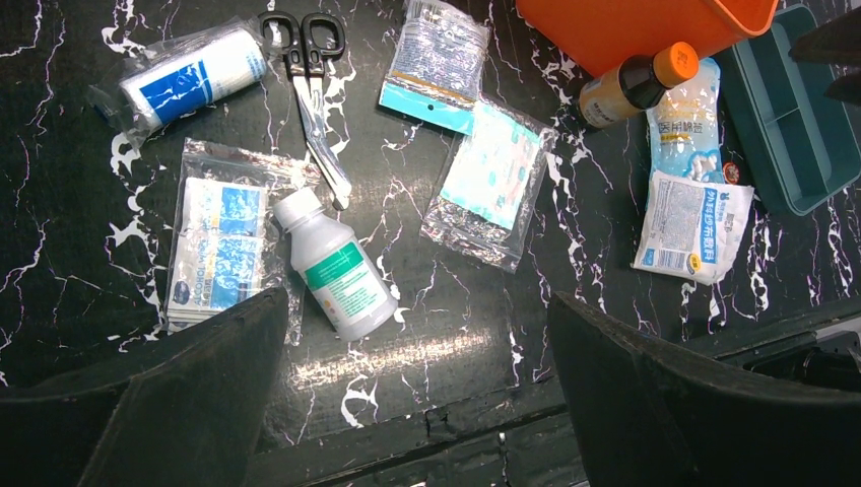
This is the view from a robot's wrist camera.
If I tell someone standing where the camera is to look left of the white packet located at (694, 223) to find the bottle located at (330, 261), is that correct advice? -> yes
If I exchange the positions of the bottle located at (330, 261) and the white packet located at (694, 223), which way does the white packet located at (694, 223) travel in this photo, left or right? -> left
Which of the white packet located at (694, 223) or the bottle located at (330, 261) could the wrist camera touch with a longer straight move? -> the white packet
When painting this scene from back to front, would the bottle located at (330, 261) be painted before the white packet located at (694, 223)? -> no
